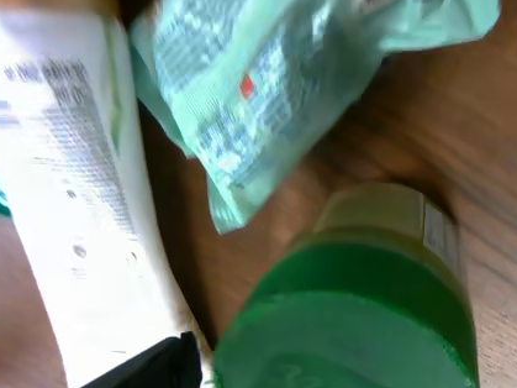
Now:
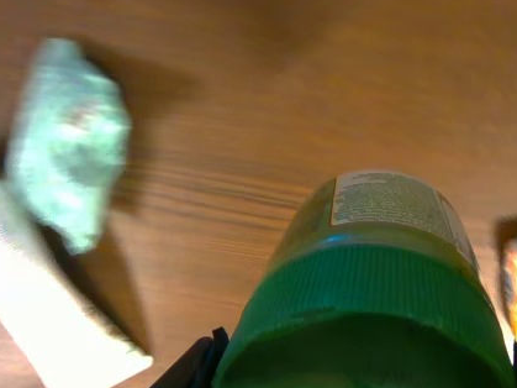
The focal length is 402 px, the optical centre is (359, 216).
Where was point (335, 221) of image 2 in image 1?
moved
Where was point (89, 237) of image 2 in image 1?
[245, 208]
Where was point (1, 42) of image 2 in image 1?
out of view
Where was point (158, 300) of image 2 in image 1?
hidden
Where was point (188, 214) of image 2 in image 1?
hidden
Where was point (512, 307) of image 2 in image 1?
out of view
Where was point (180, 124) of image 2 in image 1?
[514, 64]
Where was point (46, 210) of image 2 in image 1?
[188, 127]
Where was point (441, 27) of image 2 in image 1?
out of view
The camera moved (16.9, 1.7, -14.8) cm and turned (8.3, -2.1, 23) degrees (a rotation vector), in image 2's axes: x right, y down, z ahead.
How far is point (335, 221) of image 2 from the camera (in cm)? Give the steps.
Same point in image 1: it moved, so can't triangulate
Estimated depth ~ 9.4 cm
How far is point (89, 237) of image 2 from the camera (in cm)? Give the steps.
Same point in image 1: (245, 208)
Lens distortion: small
With the camera's turn undone = (245, 208) rotated by (-8.3, 2.1, -23) degrees = (276, 308)
Shift in x = 276 - 89 = 187 px
Pixels from centre = 276 - 359 = -83 px
Depth = (focal length * move right - pixels from centre * move ahead) / shift = (402 * 16.9 - (-83) * (-14.8)) / 187 = (6793.8 - 1228.4) / 187 = 5565.4 / 187 = 29.8 cm
